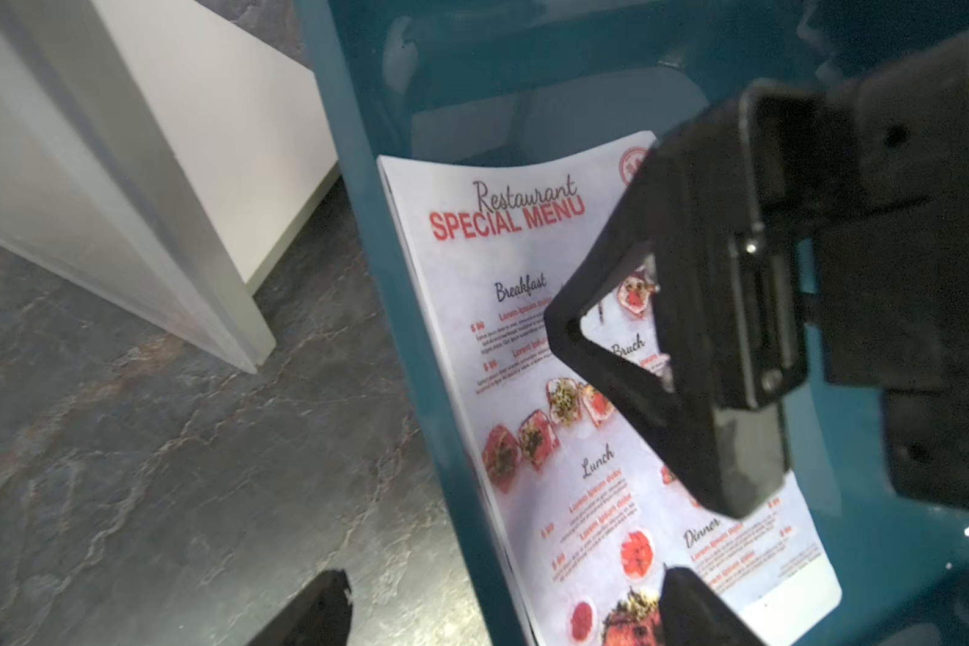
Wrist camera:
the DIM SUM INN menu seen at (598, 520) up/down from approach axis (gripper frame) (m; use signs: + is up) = -0.03
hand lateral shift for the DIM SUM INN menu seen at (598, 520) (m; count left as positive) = -0.04
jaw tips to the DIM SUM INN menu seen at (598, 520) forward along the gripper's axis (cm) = 5
